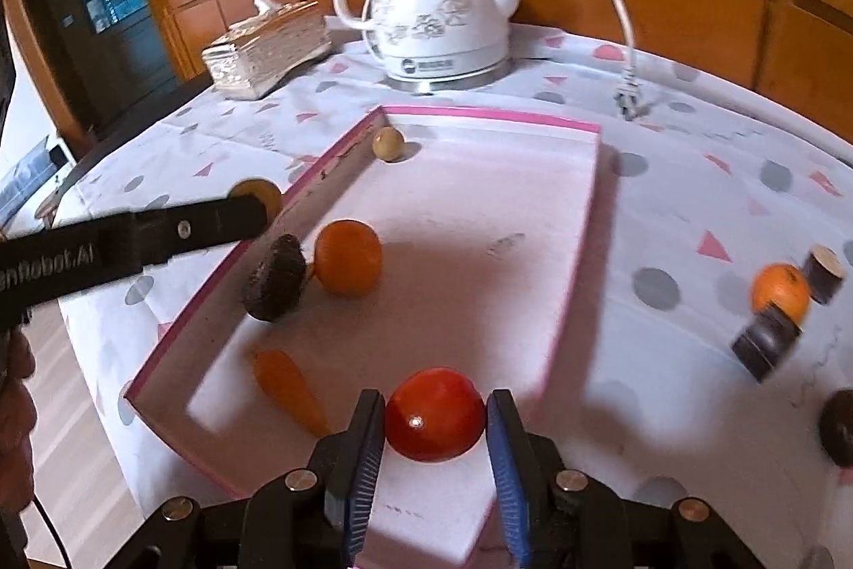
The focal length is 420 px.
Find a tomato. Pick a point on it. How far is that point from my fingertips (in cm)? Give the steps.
Where the fingertips would meet: pixel (437, 403), depth ≈ 12.9 cm
Tomato: pixel (437, 423), depth ≈ 11.5 cm
Ahead = object depth - fingertip depth = 11.5 - 12.9 = -1.4 cm
Right of the fingertips ≈ 0.0 cm
Down from the fingertips ≈ 0.2 cm
Straight-line distance = sqrt(ahead^2 + right^2 + down^2) = sqrt((-1.4)^2 + 0.0^2 + 0.2^2) = 1.4 cm
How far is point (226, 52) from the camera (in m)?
0.46
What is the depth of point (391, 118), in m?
0.34
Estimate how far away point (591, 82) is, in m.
0.39
